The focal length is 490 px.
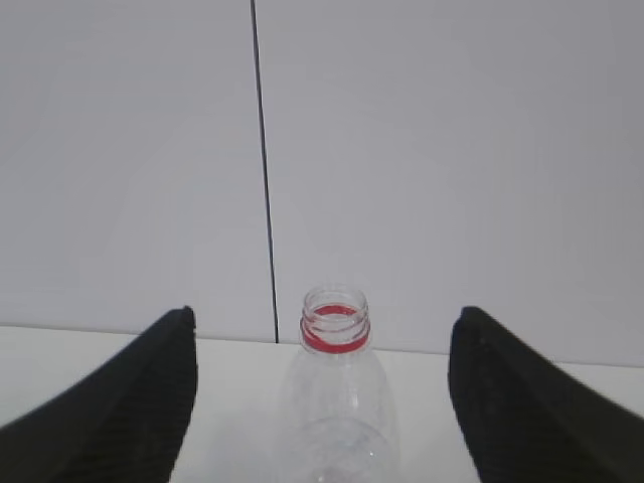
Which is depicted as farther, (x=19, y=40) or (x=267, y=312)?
(x=267, y=312)

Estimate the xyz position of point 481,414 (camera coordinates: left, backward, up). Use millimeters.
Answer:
(-31, -97, -37)

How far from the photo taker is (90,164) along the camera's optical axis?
475 millimetres

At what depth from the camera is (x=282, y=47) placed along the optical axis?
1.327 ft

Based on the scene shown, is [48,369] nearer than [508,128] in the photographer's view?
No

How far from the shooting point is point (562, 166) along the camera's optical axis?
0.420m

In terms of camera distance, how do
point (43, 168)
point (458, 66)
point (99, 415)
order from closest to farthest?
point (99, 415)
point (458, 66)
point (43, 168)

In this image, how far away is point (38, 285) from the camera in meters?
0.549

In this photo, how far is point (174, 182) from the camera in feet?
1.547

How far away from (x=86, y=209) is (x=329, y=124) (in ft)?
0.863

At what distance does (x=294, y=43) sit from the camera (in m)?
0.402

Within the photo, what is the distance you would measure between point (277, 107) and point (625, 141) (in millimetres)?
288

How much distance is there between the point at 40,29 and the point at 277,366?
375 mm

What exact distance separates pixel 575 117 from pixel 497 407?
0.374 meters

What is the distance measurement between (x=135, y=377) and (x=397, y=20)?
36.4 cm

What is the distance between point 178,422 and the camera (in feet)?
0.327

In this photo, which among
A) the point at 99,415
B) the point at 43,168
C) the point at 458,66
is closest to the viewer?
the point at 99,415

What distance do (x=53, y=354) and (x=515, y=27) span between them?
1.788 feet

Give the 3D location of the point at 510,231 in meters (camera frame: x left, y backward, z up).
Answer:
(-0.170, -0.452, -0.008)

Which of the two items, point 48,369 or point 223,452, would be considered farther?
point 48,369

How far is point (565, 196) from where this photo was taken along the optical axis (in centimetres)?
43.2

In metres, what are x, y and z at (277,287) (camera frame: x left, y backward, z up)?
(0.049, -0.510, -0.067)

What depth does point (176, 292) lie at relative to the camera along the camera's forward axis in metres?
0.529
